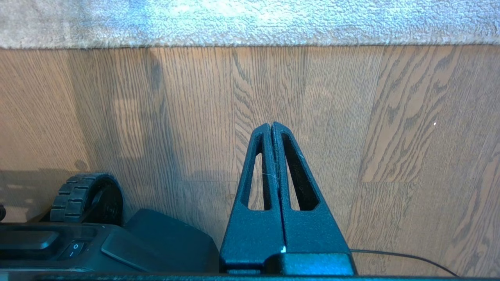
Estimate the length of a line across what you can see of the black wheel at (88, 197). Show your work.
True span ≈ 12.5 cm
Opposite edges: (55, 197), (122, 198)
Span in the image = sqrt((122 - 55)^2 + (198 - 197)^2) = 67 px
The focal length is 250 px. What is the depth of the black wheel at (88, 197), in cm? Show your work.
Distance from the camera = focal length * true span / span in the image = 250 * 12.5 / 67 = 46.6 cm
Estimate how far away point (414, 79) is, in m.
0.427
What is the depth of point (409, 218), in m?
0.555
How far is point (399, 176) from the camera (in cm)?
50.8
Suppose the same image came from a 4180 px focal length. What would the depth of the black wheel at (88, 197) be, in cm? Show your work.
Distance from the camera = focal length * true span / span in the image = 4180 * 12.5 / 67 = 779.9 cm
